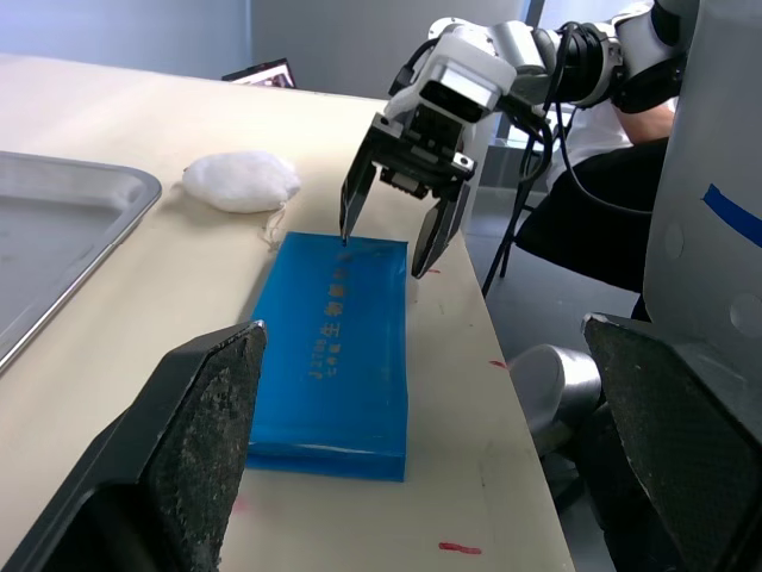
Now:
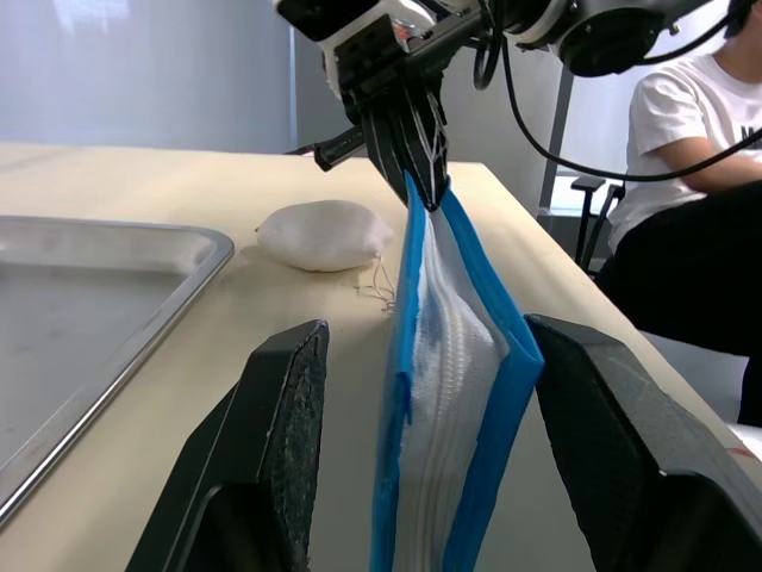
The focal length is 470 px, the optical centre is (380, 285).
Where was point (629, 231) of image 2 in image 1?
[563, 173]
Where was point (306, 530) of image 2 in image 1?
on the gripper
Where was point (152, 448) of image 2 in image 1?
[88, 350]
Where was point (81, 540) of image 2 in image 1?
[38, 405]
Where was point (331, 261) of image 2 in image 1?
[245, 205]
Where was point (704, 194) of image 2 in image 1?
[632, 145]
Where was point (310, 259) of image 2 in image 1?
[227, 202]
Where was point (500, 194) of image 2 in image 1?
hidden
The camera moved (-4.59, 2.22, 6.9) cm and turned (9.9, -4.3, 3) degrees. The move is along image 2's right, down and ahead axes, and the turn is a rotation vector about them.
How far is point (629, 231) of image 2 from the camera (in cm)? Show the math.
Match in image 1: (563, 173)
Lens distortion: small
Without the rotation = (563, 173) rotated by (-9.9, 4.3, -3) degrees = (595, 244)
Parallax in x = 595 - 629 = -34 px
Pixels from centre = 595 - 380 = 215 px
Depth = (focal length × move right - pixels from centre × move ahead) / parallax = (470 × (-4.59) - 215 × 6.9) / (-34) = (-2157.3 - 1483.5) / (-34) = -3640.8 / (-34) = 107.1 cm
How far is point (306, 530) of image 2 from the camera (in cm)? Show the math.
Match in image 1: it moves with the camera, so can't triangulate
Depth ≈ 7.1 cm
